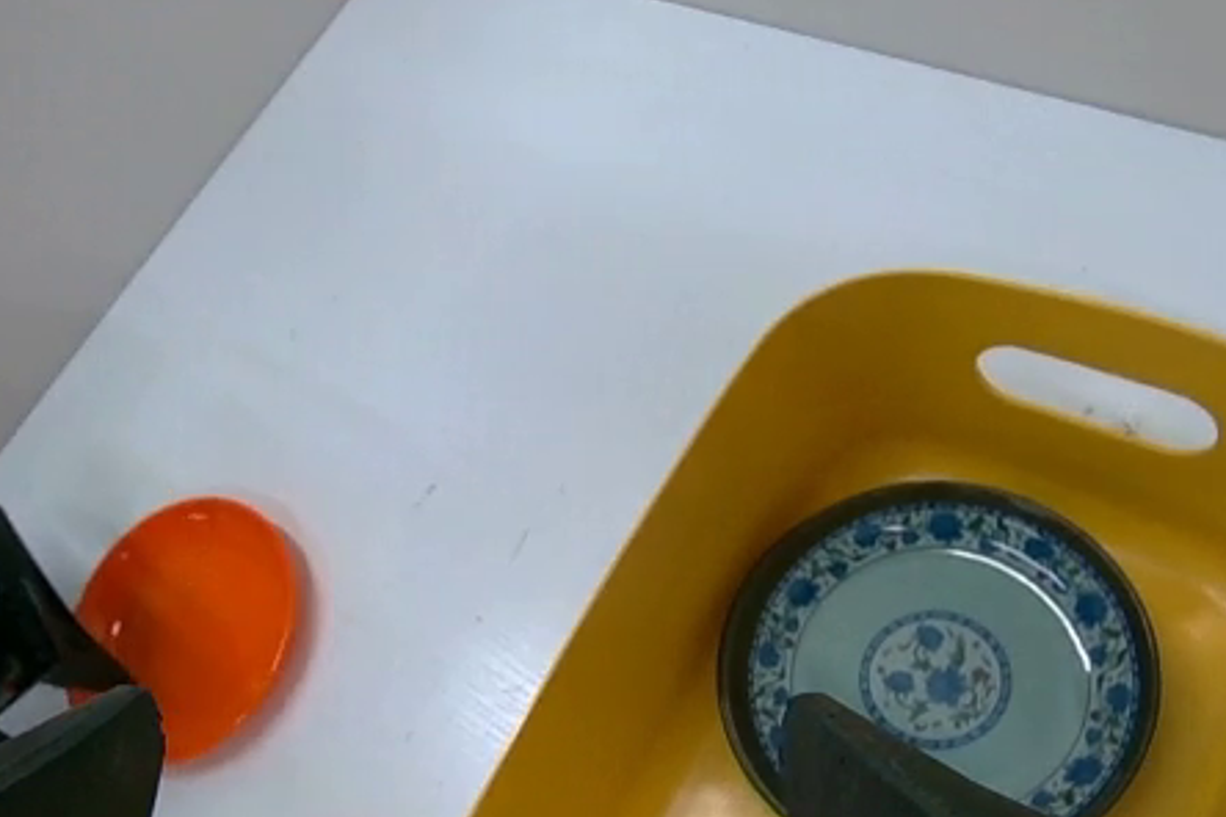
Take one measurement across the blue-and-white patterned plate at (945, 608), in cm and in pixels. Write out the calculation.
Real size ≈ 15.0 cm
Edges: (725, 637), (1155, 661)
Apparent size = √((1155 - 725)² + (661 - 637)²) = 431 px
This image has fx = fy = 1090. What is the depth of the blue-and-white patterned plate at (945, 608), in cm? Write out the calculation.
Distance from the camera = focal length × real size / apparent size = 1090 × 15.0 / 431 = 37.9 cm
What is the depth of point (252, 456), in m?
0.623
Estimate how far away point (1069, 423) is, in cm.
39.5
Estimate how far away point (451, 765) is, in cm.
50.6
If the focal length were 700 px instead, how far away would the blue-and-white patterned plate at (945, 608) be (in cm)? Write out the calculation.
Distance from the camera = focal length × real size / apparent size = 700 × 15.0 / 431 = 24.4 cm
